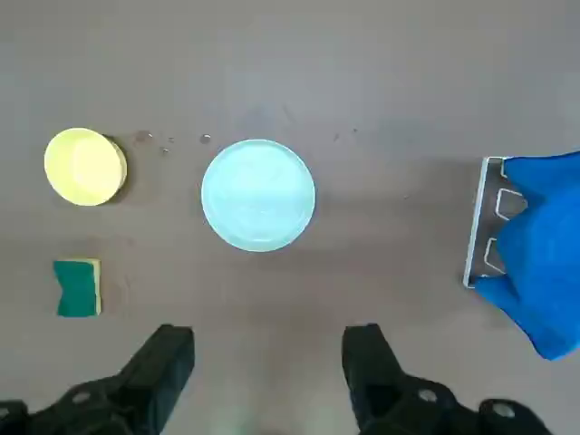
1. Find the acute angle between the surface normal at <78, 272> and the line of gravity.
2 deg.
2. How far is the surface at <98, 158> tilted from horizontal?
2 deg.
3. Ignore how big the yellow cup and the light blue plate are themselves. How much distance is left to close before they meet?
116 mm.
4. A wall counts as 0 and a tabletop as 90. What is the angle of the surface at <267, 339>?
90 deg.
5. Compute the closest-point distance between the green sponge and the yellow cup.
97 mm.
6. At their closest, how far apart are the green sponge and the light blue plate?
207 mm.
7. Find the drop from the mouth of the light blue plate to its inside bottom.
14 mm.
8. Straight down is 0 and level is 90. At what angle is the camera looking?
12 deg.
